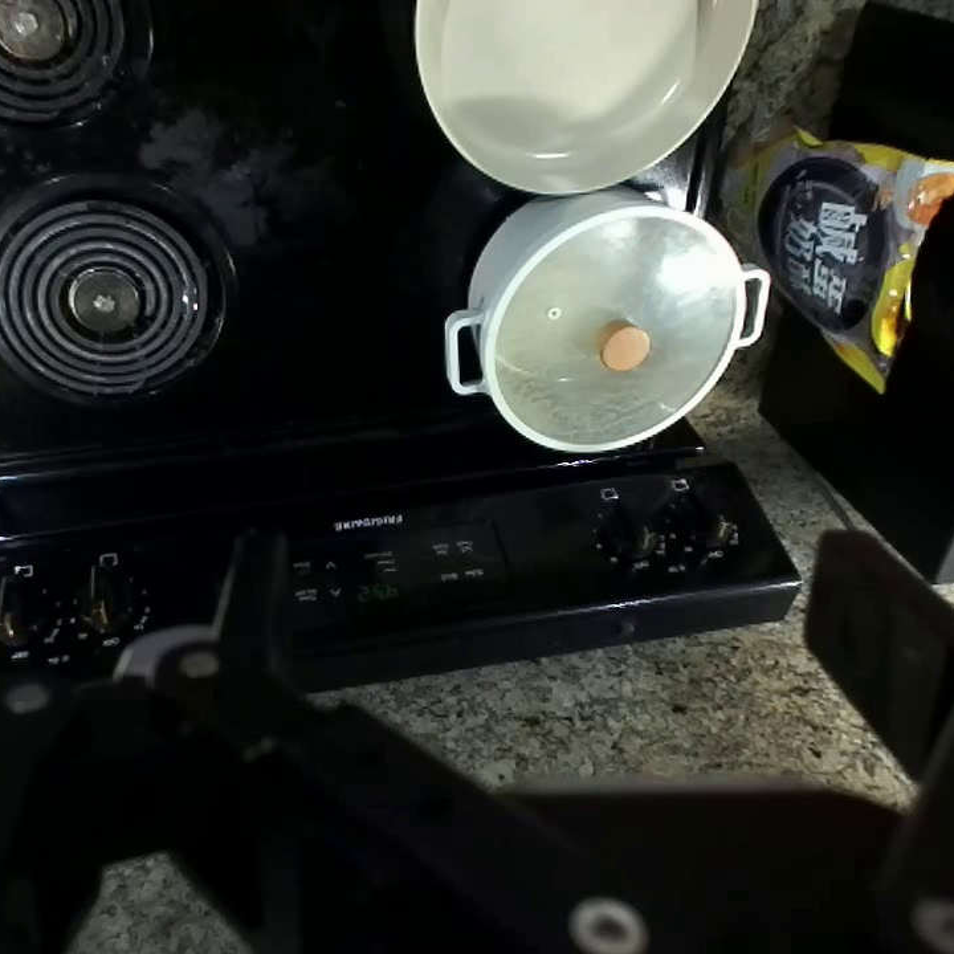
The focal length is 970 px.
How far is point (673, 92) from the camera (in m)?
0.840
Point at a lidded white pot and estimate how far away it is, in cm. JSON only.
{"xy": [538, 386], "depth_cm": 87.6}
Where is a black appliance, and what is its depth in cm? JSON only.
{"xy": [924, 436], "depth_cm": 90.6}
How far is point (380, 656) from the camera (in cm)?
86.0
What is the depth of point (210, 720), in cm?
10.4
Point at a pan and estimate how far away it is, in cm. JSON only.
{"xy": [581, 81], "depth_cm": 82.2}
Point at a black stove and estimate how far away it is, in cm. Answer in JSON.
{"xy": [316, 265], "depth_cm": 87.8}
